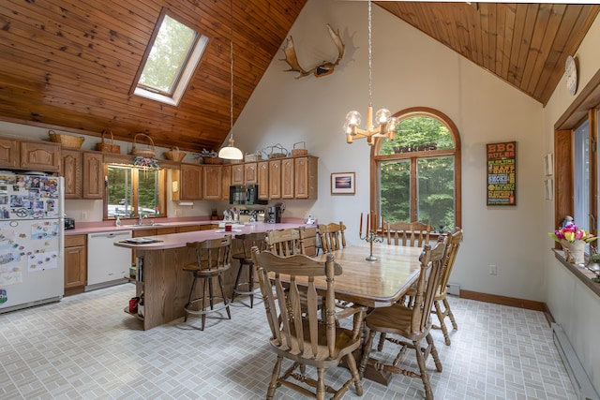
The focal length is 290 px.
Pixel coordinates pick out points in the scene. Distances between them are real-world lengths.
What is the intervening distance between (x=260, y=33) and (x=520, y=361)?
566cm

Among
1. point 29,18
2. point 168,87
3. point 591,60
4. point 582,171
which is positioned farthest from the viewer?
point 168,87

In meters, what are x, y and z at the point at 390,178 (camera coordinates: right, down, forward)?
(1.42, -0.34, 4.61)

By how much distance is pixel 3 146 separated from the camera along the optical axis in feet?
11.6

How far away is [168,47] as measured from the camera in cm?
468

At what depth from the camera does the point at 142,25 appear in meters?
3.98

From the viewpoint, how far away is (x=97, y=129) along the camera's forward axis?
490 centimetres

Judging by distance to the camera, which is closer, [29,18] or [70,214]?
[29,18]

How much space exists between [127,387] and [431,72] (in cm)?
482

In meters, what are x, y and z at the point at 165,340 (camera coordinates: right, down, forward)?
(-1.26, 1.32, 2.77)

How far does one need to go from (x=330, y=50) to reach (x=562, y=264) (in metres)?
4.41

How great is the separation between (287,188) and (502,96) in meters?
3.35

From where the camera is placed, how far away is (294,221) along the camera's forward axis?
5539 millimetres

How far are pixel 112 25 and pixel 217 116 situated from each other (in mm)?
2436

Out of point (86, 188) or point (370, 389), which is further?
point (86, 188)

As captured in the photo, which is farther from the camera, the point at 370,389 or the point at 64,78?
the point at 64,78

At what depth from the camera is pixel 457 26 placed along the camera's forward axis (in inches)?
127

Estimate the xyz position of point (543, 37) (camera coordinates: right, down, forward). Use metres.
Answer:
(1.86, -1.25, 2.25)

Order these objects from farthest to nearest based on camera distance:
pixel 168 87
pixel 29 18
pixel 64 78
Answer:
1. pixel 168 87
2. pixel 64 78
3. pixel 29 18

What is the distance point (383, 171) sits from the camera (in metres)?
4.66

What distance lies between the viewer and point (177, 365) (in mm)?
2344

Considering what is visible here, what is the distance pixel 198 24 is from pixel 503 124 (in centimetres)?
450

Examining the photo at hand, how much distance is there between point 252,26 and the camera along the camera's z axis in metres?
4.99
